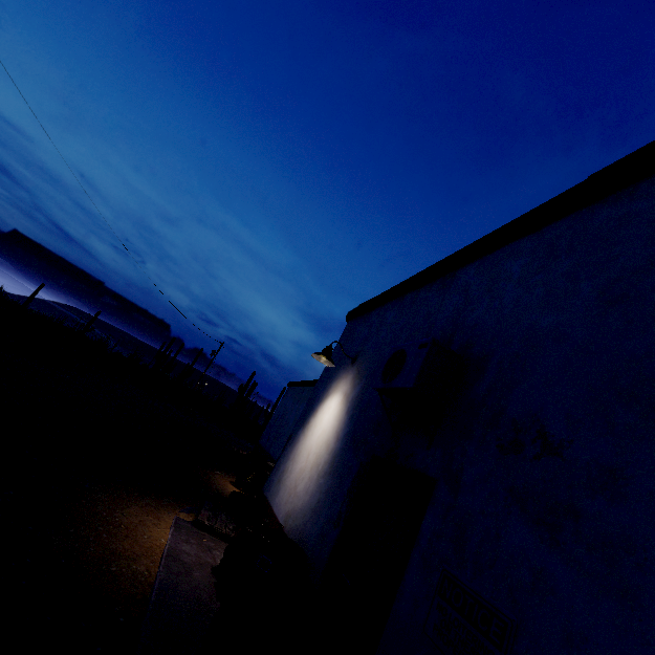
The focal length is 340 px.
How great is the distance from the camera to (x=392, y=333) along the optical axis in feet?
17.0

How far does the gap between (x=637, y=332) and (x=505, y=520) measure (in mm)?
1357

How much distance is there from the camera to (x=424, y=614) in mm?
2152

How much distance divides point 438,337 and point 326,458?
93.1 inches

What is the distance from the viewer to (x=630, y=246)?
91.0 inches

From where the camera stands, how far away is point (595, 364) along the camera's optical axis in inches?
81.5

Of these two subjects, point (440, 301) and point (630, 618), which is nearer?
point (630, 618)

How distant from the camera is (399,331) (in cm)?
497

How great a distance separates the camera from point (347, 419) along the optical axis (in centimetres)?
489

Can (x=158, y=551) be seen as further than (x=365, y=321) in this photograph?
No

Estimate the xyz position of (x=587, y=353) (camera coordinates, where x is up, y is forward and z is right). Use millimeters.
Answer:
(-172, 2156, 1682)

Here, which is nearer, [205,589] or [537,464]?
[537,464]

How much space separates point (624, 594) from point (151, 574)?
4.24 metres

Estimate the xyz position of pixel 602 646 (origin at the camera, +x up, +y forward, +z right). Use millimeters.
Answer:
(-1328, 1383, 1146)

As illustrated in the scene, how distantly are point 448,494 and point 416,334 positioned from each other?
2250 mm

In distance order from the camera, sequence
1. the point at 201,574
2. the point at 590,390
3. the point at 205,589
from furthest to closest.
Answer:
the point at 201,574 → the point at 205,589 → the point at 590,390

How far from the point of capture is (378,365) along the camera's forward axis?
4970mm

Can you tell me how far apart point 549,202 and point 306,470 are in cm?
467

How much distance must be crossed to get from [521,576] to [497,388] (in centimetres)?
127

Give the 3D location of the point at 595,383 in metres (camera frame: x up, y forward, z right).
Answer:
(-0.34, 2.01, 1.62)

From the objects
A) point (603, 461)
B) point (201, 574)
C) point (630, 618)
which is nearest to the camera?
point (630, 618)

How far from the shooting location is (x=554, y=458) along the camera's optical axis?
6.47 feet

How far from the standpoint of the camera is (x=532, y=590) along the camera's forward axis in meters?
1.71
